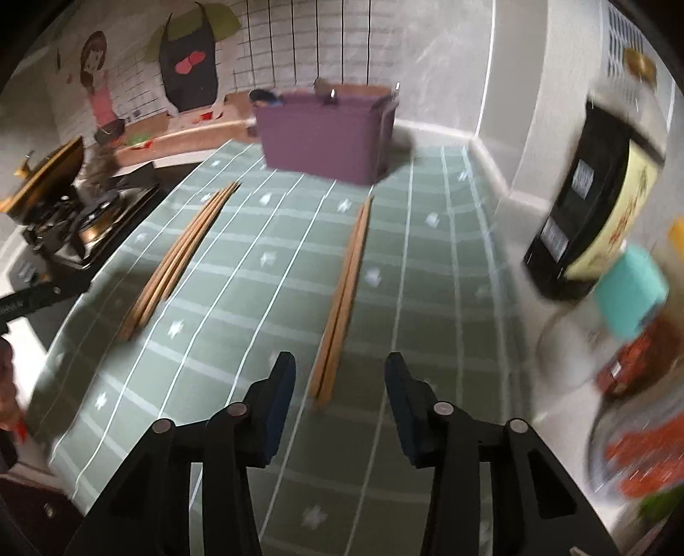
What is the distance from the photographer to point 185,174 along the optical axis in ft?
1.213

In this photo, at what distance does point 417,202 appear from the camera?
29.1 cm

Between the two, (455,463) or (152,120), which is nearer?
(455,463)

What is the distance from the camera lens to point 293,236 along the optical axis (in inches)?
10.07

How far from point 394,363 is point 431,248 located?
0.558 ft

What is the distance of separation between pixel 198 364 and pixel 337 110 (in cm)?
28.4

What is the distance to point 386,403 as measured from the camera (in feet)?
0.504

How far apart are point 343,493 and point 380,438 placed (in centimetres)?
4.1

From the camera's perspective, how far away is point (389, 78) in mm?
304

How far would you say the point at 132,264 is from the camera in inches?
9.46

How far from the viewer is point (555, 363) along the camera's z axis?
0.482 feet

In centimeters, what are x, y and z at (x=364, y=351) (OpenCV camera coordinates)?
(1.6, 4.2, 17.8)

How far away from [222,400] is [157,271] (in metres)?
0.167

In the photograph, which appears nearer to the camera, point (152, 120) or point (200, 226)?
point (200, 226)

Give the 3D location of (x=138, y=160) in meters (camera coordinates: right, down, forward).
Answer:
(-0.542, -0.350, 0.484)

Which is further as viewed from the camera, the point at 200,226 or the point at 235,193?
the point at 235,193

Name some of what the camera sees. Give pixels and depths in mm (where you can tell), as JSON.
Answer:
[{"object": "dark bottle", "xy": [589, 205]}, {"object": "purple box", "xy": [321, 137], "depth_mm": 281}, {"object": "wok", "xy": [46, 170]}, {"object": "teal lid", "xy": [629, 294]}]

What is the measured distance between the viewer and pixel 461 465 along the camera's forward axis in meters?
0.050
